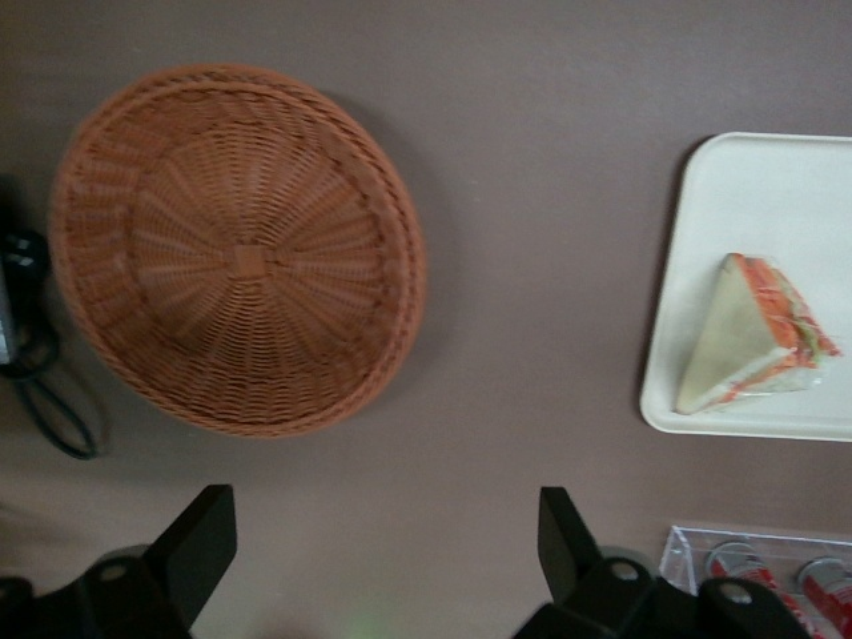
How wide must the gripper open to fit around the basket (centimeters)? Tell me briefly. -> Looks like 29 centimeters.
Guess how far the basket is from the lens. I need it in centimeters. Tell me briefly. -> Maybe 43 centimeters.
